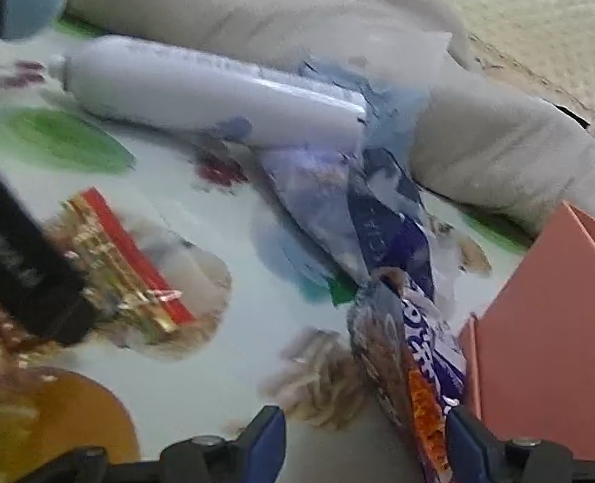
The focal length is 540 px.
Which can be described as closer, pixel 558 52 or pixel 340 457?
pixel 340 457

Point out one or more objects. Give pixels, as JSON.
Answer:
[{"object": "blue packet", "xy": [418, 362]}]

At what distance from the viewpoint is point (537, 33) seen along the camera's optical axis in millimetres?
1587

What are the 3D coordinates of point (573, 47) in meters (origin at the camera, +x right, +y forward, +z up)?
(0.904, 1.576, 0.679)

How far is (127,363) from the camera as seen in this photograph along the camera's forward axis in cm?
20.7

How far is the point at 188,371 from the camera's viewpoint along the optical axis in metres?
0.218

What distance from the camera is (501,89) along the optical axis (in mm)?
576

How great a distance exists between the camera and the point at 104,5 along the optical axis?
1.685 ft

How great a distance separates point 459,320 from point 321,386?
14.9 cm

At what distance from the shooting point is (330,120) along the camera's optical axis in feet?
1.244

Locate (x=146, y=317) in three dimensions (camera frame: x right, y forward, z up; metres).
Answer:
(-0.068, 0.233, -0.032)

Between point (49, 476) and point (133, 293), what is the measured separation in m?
0.165

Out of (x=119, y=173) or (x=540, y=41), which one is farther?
(x=540, y=41)

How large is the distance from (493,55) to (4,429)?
5.879 ft

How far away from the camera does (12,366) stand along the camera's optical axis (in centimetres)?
17.8

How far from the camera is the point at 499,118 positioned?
553 millimetres

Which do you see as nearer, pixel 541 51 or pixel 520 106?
pixel 520 106

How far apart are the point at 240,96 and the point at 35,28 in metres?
0.153
